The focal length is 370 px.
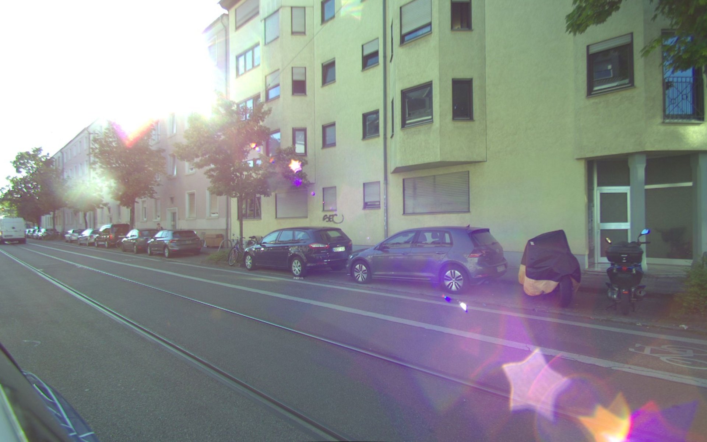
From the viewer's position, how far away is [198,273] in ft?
40.5

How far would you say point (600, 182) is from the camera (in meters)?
10.8

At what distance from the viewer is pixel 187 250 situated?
19330 mm

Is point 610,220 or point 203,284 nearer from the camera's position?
point 203,284

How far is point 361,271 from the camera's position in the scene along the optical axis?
9.75 metres

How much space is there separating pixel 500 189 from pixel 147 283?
1033 cm

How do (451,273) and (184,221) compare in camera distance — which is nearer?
(451,273)

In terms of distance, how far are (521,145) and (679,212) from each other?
14.7 ft

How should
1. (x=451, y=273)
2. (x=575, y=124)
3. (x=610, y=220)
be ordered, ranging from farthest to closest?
(x=610, y=220) > (x=575, y=124) > (x=451, y=273)

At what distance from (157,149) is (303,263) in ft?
82.2

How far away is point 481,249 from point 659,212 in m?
6.37

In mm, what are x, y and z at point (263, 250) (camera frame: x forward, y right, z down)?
(12422, -2870, 1015)

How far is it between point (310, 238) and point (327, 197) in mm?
5330

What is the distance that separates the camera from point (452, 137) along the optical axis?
11.1 m

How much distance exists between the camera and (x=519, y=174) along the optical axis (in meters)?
10.5

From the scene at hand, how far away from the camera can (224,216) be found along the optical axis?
2250cm

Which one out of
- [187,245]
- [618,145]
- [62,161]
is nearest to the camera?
[618,145]

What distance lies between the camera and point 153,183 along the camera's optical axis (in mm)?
30737

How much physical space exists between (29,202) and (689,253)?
252 feet

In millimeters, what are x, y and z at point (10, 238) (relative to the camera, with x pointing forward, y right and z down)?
(35254, -32345, 1782)

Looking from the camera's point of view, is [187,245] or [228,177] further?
[187,245]

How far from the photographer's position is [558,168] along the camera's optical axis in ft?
32.2

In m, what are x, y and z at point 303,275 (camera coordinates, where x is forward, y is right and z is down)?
(11.02, -1.32, 1.62)
